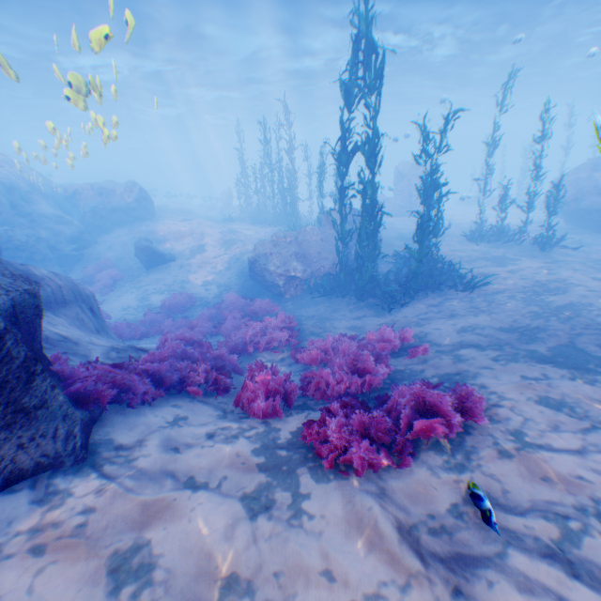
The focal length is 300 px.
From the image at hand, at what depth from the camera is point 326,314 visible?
35.1 feet

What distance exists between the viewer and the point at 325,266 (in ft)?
43.8

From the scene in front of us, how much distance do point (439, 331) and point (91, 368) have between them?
7.37m

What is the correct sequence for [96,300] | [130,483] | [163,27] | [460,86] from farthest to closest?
1. [460,86]
2. [163,27]
3. [96,300]
4. [130,483]

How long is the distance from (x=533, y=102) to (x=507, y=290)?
50.9 metres

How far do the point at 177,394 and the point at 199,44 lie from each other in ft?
88.4

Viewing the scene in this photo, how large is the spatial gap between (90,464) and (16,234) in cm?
1623

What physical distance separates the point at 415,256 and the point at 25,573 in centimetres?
965

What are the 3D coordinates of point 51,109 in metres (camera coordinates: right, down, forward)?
(-31.04, -23.79, 37.41)

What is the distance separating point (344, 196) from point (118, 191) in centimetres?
1807

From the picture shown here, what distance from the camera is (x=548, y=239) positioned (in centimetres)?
1199

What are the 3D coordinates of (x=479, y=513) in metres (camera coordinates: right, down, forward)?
(1.66, 1.97, 2.79)

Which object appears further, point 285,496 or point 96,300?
point 96,300

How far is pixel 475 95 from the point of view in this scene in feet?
124

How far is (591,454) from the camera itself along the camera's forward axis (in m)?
3.37

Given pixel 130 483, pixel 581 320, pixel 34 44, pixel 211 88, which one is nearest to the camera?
pixel 130 483

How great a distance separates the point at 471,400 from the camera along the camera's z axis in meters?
3.86

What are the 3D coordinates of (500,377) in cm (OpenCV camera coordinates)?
(342, 131, 515)

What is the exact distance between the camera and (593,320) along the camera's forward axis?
6.75 metres

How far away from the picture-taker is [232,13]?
1820 centimetres

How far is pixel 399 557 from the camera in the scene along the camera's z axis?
8.09ft

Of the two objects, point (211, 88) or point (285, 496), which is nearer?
point (285, 496)

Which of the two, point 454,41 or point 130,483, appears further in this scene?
point 454,41
